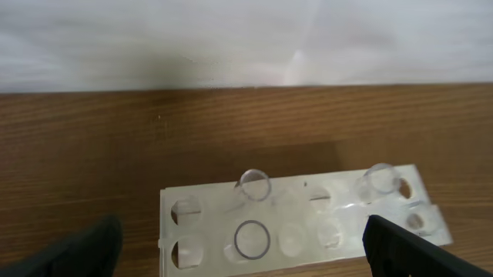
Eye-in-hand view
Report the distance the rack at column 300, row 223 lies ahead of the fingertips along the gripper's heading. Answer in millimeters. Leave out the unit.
47
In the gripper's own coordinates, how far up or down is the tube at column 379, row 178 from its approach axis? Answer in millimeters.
down 23
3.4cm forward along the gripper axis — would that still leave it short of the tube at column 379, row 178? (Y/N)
Y
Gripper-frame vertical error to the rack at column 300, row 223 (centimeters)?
down 4.2
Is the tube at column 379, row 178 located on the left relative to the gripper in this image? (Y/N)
N
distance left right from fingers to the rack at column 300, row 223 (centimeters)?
right 3.5
